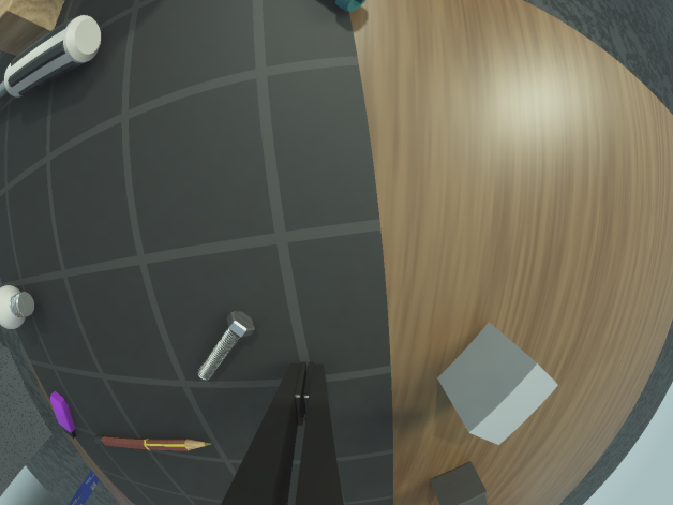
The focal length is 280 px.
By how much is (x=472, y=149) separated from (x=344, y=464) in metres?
0.16

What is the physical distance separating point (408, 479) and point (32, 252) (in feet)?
0.86

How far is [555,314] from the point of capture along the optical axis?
0.354 ft

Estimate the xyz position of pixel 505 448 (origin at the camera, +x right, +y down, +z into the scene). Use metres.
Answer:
(0.114, 0.134, 0.130)

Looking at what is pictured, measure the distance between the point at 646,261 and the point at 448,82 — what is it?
0.642 feet

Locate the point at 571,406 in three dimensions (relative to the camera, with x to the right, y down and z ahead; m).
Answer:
(0.173, 0.114, 0.129)

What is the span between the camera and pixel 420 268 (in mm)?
99

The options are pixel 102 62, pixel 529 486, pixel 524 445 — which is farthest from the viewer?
pixel 529 486

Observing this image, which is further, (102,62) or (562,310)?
(562,310)

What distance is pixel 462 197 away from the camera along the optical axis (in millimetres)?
94

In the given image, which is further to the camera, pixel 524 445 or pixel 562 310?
pixel 524 445

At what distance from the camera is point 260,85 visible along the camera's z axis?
8.2cm

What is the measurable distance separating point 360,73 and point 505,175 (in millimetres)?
67

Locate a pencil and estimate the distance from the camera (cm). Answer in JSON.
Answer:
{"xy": [150, 443], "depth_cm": 10.9}

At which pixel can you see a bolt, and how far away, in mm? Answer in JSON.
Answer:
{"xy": [230, 337], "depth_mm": 92}

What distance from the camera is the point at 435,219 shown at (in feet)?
0.31

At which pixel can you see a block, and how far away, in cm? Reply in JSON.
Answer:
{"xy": [495, 385], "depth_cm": 8.1}

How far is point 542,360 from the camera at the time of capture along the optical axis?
11.4cm

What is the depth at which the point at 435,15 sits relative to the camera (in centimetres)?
7.7

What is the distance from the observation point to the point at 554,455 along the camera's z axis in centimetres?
14.4
